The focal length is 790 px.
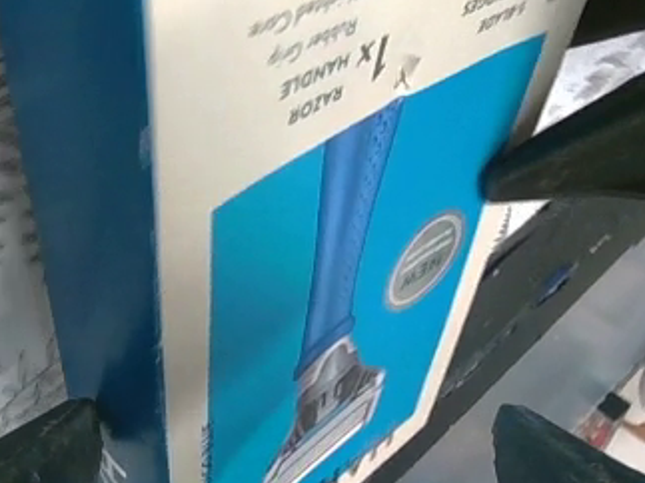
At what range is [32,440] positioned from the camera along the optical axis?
0.116m

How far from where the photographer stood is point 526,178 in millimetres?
178

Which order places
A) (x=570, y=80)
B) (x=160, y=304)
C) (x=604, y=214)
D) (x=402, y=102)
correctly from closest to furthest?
(x=160, y=304), (x=402, y=102), (x=570, y=80), (x=604, y=214)

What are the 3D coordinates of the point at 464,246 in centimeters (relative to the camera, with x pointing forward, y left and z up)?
(19.7, -3.5, -0.2)

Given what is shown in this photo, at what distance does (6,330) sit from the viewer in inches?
5.83

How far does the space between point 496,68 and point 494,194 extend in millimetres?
36

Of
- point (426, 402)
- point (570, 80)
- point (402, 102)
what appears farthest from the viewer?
point (570, 80)

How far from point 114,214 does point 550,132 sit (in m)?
0.102

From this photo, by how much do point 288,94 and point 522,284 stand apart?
0.289 m

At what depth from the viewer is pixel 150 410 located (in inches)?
5.23

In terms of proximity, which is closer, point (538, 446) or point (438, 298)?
point (538, 446)

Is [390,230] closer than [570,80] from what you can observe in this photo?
Yes

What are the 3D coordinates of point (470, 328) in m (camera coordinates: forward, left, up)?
(0.359, -0.068, -0.040)

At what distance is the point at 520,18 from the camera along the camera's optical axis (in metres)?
0.154

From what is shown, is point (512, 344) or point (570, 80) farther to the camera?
point (512, 344)

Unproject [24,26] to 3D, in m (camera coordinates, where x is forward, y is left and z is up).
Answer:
(0.102, 0.038, 0.027)

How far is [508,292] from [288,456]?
0.696 feet

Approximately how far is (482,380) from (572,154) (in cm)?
27.1

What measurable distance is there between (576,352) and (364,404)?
1.331ft

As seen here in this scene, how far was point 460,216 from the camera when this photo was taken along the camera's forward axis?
185 millimetres

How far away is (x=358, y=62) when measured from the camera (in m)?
0.121

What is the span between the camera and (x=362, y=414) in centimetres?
20.9

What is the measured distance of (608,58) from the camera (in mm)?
285
